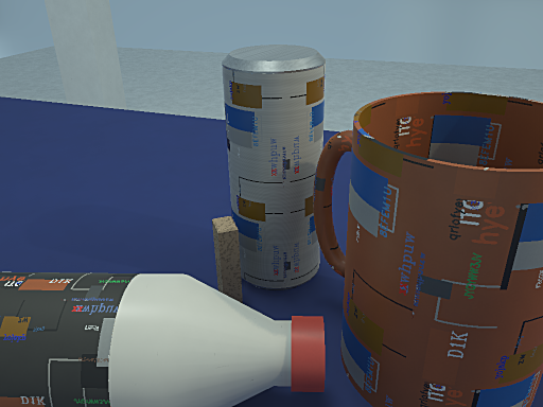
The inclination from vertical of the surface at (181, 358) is 35°.
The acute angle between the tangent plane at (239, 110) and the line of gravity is 0°.
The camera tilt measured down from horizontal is 28°.
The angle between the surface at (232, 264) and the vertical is 0°.
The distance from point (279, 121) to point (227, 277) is 9.0 centimetres.
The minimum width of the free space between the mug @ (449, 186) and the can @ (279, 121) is 0.5 centimetres.
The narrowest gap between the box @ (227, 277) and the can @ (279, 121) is 0.6 centimetres.
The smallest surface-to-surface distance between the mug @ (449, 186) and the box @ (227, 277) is 4.1 centimetres.
